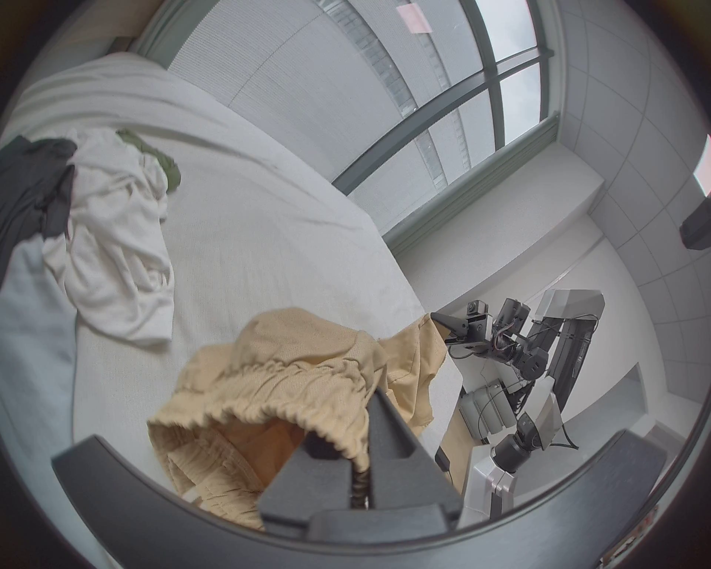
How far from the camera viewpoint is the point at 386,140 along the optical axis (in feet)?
3.961

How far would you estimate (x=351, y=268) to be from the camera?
0.606 meters

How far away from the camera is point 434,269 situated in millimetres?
2018

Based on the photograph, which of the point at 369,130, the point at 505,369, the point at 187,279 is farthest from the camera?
the point at 505,369

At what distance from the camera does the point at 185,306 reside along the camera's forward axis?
17.6cm

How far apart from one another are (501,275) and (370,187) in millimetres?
2049

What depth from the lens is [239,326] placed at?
0.728ft

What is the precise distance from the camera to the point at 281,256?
0.365 meters

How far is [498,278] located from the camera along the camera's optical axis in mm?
2184

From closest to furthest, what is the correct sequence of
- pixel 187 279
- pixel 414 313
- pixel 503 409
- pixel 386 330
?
pixel 187 279 → pixel 386 330 → pixel 414 313 → pixel 503 409

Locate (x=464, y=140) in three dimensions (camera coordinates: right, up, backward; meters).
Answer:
(0.975, 1.282, -1.320)

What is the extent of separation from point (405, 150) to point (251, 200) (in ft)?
4.568

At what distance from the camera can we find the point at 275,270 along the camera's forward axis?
33.1cm

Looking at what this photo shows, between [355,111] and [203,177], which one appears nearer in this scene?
[203,177]

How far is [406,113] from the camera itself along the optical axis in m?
1.101

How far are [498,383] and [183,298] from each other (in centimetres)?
275.2

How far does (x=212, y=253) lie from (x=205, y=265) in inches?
1.03

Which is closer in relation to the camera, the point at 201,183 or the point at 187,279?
the point at 187,279

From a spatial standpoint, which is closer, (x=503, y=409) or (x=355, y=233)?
(x=355, y=233)

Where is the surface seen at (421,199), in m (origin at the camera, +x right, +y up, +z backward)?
(0.651, 0.841, -1.750)

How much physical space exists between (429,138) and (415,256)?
48.90 inches

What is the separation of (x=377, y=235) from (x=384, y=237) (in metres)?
0.623

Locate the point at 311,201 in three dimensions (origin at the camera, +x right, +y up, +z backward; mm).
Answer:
(-163, 305, -665)
